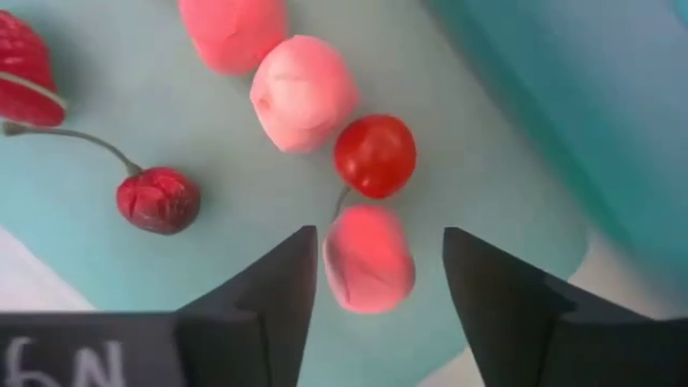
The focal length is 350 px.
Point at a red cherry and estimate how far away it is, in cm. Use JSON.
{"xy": [376, 156], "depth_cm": 10.4}
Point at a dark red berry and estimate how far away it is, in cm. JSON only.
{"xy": [158, 201], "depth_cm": 11.2}
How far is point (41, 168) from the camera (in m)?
0.126
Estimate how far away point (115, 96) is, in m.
0.120
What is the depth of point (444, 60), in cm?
11.4
